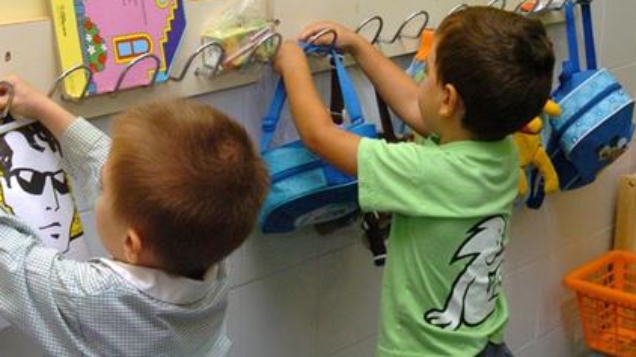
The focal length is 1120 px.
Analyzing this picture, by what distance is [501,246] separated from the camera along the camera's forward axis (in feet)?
5.57

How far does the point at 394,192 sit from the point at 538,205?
0.82 metres

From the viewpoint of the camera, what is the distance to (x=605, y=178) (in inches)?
105

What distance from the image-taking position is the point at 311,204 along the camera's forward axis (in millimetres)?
1689

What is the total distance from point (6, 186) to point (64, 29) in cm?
22

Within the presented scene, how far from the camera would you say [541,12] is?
2232 millimetres

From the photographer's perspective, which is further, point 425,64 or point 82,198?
point 425,64

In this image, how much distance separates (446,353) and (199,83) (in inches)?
21.5

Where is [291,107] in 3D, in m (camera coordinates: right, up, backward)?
(-0.04, 0.10, -1.64)

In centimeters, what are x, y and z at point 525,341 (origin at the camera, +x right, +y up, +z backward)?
(47, -37, -253)

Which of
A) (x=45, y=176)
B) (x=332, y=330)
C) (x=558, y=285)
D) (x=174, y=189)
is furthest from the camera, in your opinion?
(x=558, y=285)

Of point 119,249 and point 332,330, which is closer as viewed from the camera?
point 119,249

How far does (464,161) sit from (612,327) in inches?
44.7

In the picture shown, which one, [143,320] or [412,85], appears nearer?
[143,320]

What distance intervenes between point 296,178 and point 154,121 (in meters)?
0.49

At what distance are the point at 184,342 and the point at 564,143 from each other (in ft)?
3.65

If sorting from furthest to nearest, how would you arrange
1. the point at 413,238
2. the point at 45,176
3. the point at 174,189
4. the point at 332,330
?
the point at 332,330 > the point at 413,238 > the point at 45,176 > the point at 174,189

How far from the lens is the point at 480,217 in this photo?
1.62m

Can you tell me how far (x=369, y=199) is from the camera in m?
1.57

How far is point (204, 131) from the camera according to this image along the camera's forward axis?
46.9 inches

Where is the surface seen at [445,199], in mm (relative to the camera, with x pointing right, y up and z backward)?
(181, -30, -1585)

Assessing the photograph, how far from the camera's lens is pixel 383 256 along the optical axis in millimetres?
1877

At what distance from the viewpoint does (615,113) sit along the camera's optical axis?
2.14 m
